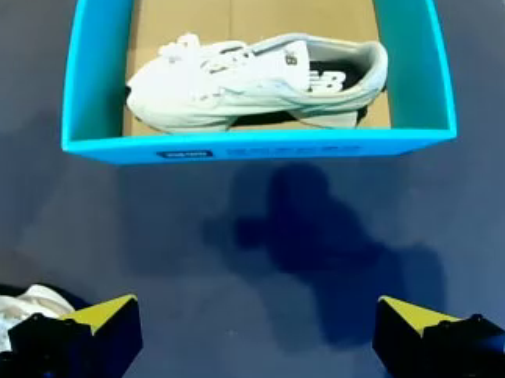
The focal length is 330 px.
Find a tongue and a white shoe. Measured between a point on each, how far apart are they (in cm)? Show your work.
Tongue: pixel (288, 63), depth ≈ 30.4 cm
White shoe: pixel (197, 88), depth ≈ 31.9 cm
Gap across the image ≈ 9.3 cm
Depth gap = 31.9 - 30.4 = 1.5 cm
Straight-line distance = √(gap across the image² + depth gap²) = √(9.3² + 1.5²) = 9.4 cm
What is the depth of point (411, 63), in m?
0.339
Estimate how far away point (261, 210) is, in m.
0.405
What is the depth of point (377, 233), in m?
0.409
